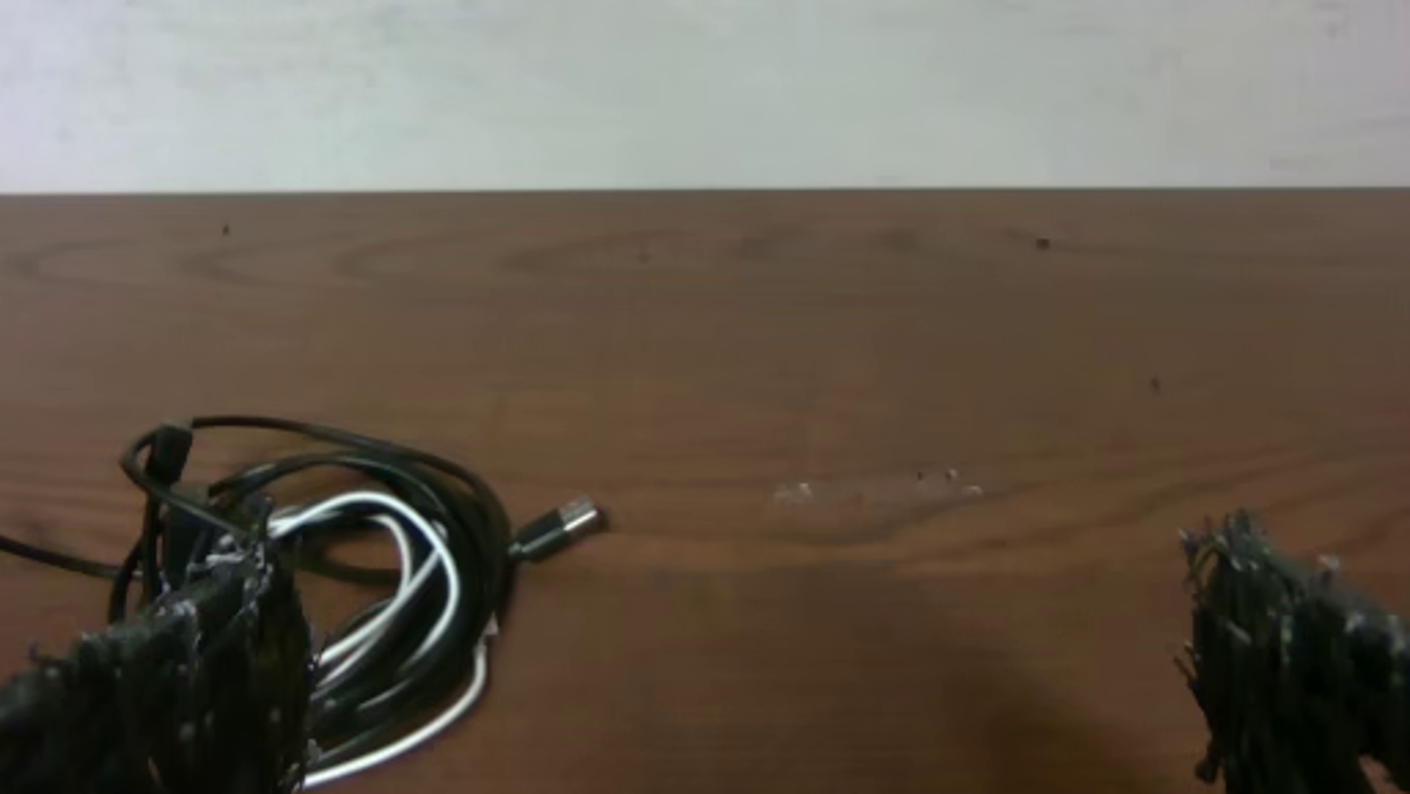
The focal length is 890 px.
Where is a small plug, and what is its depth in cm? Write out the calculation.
Pixel: (562, 526)
Opposite edges: (511, 556), (594, 508)
Apparent size = sqrt((594 - 511)^2 + (556 - 508)^2) = 96 px
Real size: about 3.4 cm
Depth = focal length * real size / apparent size = 890 * 3.4 / 96 = 31.5 cm
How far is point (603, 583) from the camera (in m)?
0.318
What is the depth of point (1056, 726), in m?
0.265
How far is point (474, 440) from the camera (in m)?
0.389
